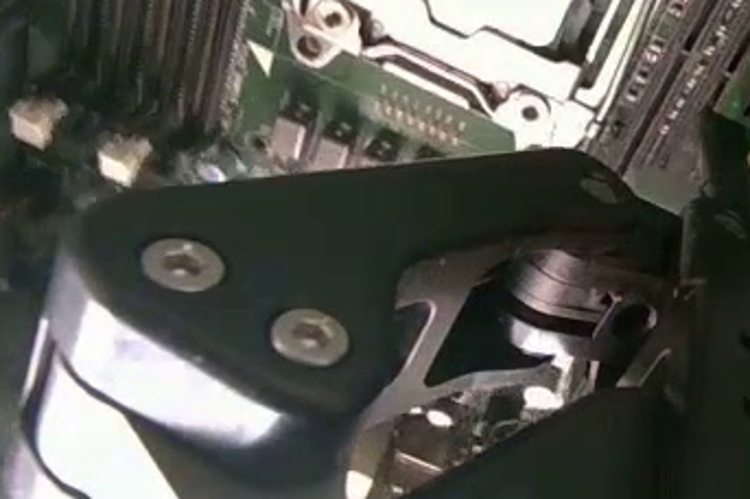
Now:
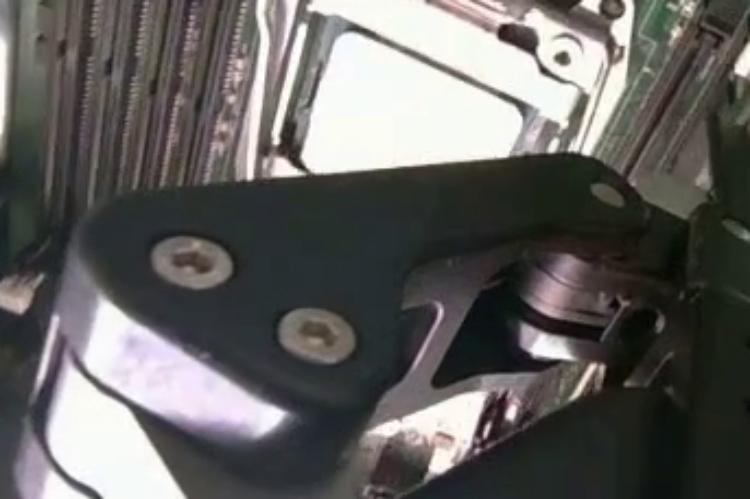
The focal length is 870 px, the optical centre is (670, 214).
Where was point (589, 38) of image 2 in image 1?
out of view
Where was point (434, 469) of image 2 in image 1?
hidden
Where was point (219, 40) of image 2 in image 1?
out of view
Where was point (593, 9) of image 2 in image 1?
out of view
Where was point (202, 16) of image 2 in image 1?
out of view
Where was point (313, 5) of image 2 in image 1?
out of view
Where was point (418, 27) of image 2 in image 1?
out of view
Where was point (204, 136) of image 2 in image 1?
out of view
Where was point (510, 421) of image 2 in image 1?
hidden
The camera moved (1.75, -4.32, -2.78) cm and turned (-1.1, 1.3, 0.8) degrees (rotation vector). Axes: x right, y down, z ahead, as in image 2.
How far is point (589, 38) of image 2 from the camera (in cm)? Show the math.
Same point in image 1: out of view, so can't triangulate
Estimated depth ~ 18.1 cm
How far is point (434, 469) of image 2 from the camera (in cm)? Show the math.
Same point in image 1: hidden, so can't triangulate
Estimated depth ~ 26.6 cm
